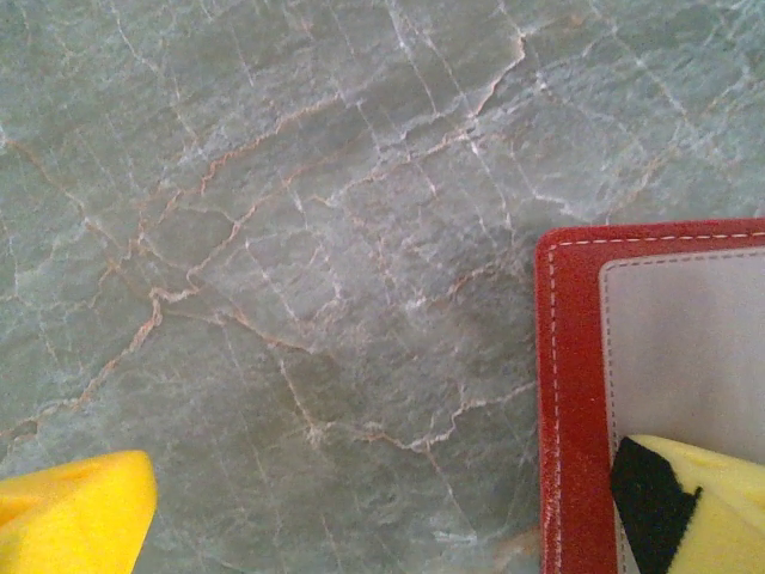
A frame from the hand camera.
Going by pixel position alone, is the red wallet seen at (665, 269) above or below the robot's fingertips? In the 2D image, the red wallet seen at (665, 269) is above the robot's fingertips.
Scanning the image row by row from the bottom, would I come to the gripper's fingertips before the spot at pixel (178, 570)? No.
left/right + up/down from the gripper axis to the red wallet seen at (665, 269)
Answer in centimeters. Move 5.5 cm to the right and 3.5 cm up.
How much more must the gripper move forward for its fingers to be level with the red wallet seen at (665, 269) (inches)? 0.6 in in the pointing direction.
